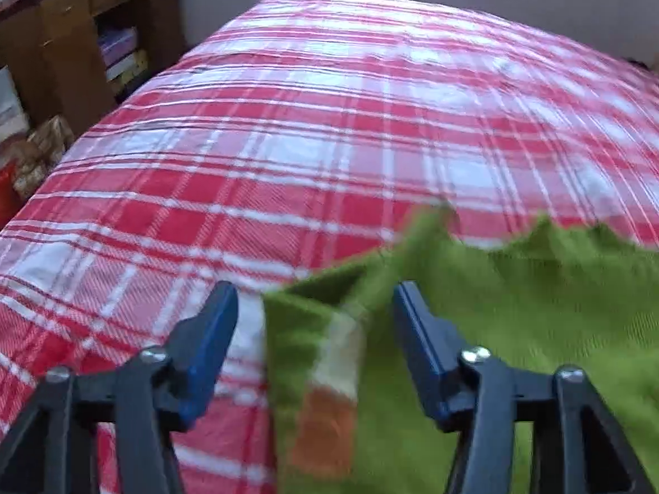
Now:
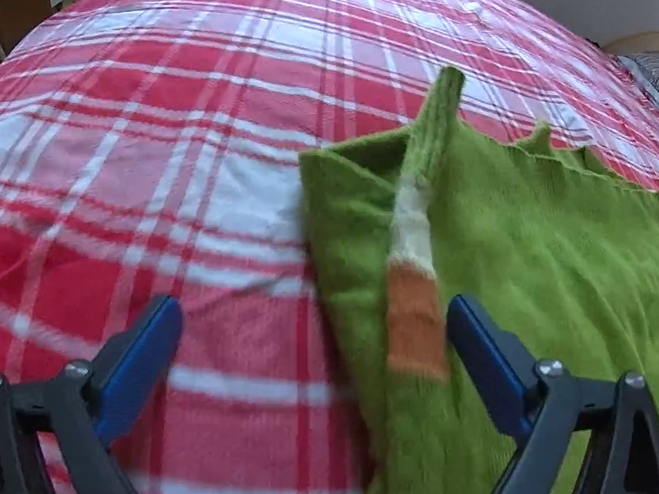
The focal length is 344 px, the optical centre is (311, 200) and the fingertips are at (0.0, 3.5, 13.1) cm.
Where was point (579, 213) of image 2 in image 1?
[575, 311]
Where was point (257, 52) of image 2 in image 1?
[256, 177]
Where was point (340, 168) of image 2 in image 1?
[287, 311]
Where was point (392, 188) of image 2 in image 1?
[335, 323]
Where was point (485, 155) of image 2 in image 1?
[461, 270]
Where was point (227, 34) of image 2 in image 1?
[232, 158]
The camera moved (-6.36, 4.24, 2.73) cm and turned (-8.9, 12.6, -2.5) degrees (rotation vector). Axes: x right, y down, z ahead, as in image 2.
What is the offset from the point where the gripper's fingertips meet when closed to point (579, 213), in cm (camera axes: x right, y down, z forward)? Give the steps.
In image 1: (575, 311)
Lens distortion: too large to triangulate
Depth ~ 19.6 cm
Right of the camera ~ 19.8 cm
Down from the camera ~ 1.0 cm
Offset = (right, down, depth) - fingertips = (19.8, 1.0, 19.6) - (0.0, 3.5, 13.1) = (19.8, -2.5, 6.5) cm
Between the fingers? no
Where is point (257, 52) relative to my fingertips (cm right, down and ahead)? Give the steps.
In image 1: (256, 177)
Lens distortion: small
Without the rotation = (256, 177) rotated by (8.9, -12.6, 2.5) degrees = (174, 115)
Shift in x = 174 - 257 = -83 px
Pixels from centre = 174 - 311 = -137 px
Depth = (focal length * move right - pixels from centre * move ahead) / shift = (344 * (-6.36) - (-137) * 2.73) / (-83) = (-2187.84 - (-374.01)) / (-83) = -1813.83 / (-83) = 21.9 cm
Right of the camera ~ -3.7 cm
Down from the camera ~ -10.2 cm
Offset = (right, down, depth) - fingertips = (-3.7, -10.2, 21.9) - (0.0, 3.5, 13.1) = (-3.7, -13.7, 8.8) cm
Between the fingers? no
